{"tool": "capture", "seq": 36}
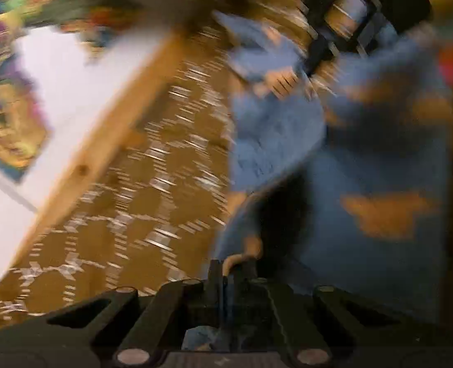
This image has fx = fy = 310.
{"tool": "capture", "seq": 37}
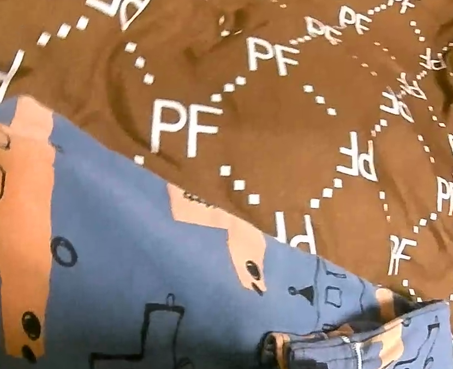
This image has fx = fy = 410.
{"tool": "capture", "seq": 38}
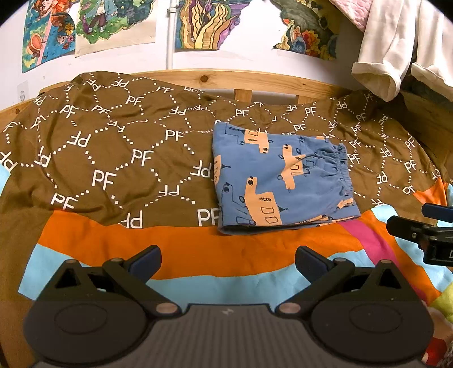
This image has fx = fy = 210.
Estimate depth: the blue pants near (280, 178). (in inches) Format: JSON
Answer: {"answer_in": 11.3}
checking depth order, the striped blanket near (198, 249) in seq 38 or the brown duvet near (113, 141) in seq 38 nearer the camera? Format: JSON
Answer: {"answer": "striped blanket"}
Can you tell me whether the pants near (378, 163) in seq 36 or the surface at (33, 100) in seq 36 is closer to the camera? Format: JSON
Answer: {"answer": "pants near (378, 163) in seq 36"}
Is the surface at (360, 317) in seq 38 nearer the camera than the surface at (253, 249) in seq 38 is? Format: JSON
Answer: {"answer": true}
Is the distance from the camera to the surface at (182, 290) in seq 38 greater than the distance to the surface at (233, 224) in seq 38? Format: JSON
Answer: {"answer": false}
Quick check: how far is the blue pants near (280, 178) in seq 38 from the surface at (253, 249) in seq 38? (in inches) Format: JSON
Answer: {"answer_in": 4.3}
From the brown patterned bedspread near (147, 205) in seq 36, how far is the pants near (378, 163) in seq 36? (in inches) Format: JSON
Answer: {"answer_in": 12.4}
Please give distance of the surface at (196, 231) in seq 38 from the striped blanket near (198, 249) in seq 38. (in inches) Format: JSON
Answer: {"answer_in": 1.1}
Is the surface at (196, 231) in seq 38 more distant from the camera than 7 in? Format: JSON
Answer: {"answer": true}
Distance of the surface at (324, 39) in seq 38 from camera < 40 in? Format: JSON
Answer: {"answer": true}
